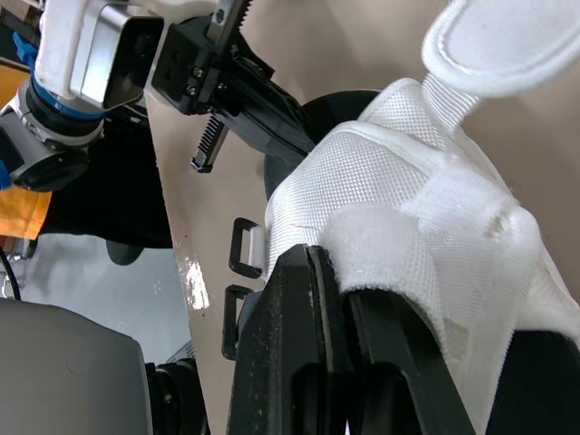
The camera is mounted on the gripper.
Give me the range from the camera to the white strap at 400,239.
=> Its depth is about 2.8 inches.
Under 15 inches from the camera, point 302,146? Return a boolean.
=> True
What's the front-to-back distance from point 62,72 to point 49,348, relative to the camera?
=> 4.5 inches behind.
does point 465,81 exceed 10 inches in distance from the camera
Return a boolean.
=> False
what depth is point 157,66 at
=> Roughly 6.9 inches.
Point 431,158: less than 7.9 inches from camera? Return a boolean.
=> True
